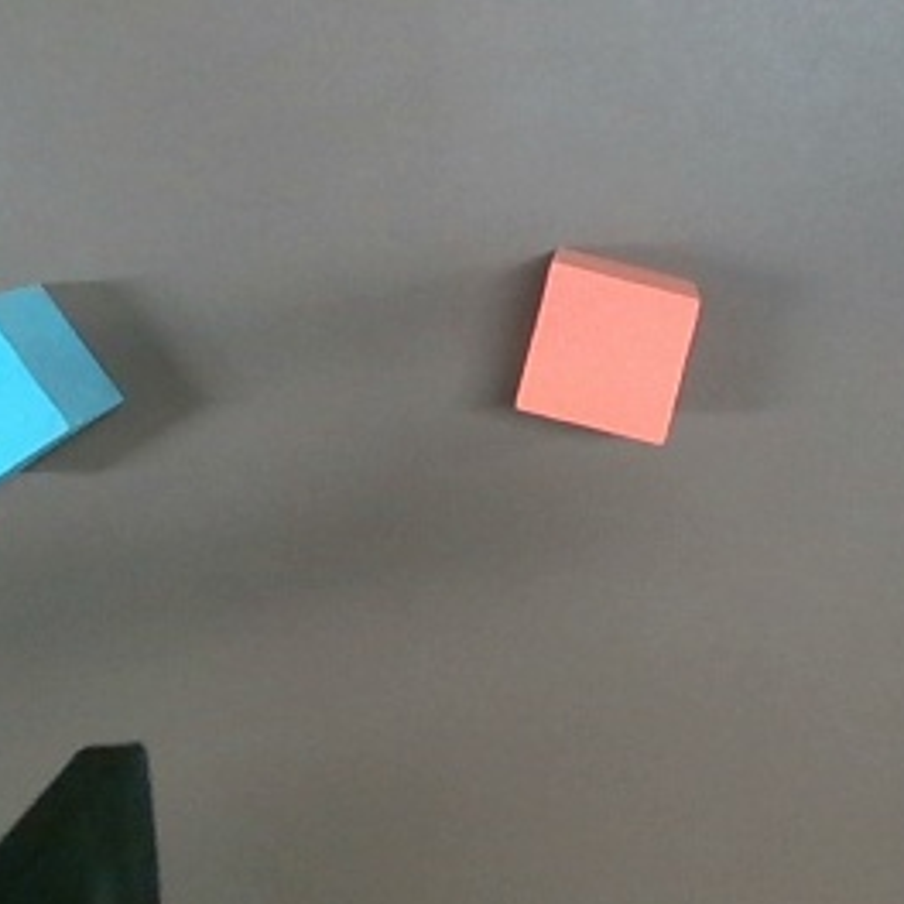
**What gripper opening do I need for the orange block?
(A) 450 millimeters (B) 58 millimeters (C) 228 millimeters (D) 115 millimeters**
B

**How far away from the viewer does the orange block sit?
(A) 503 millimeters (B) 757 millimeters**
A

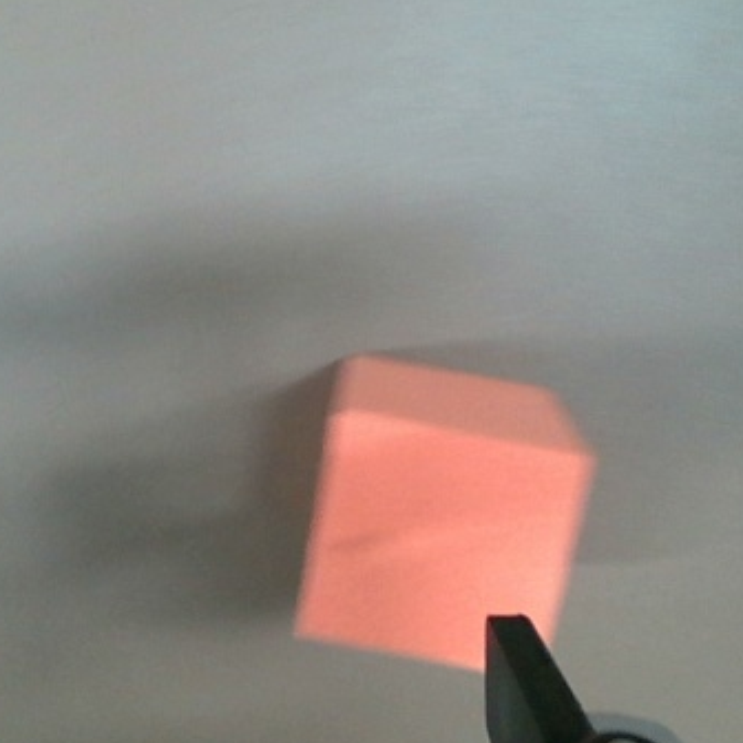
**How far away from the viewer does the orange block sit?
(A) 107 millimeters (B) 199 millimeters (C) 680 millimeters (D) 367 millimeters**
B

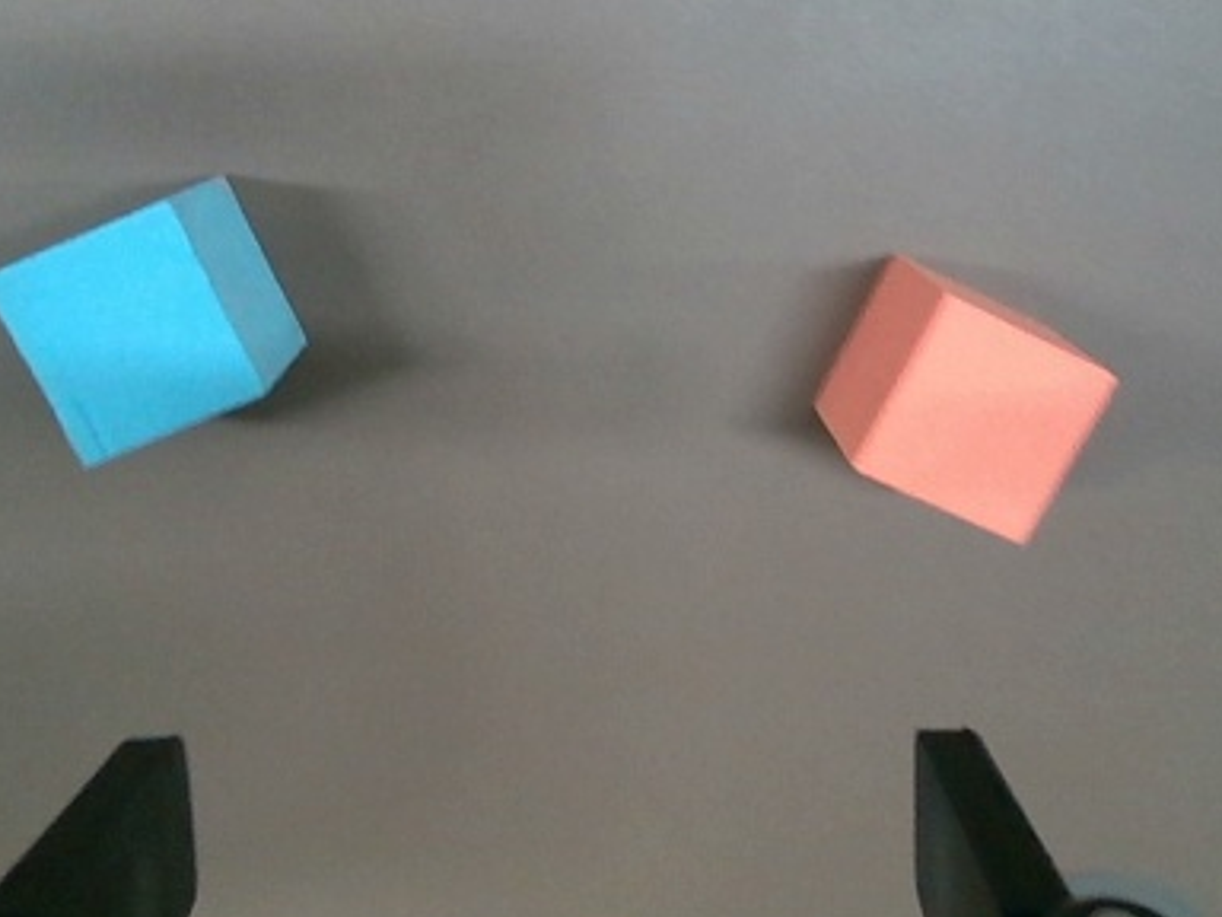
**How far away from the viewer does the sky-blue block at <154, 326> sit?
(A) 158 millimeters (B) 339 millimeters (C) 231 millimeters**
B

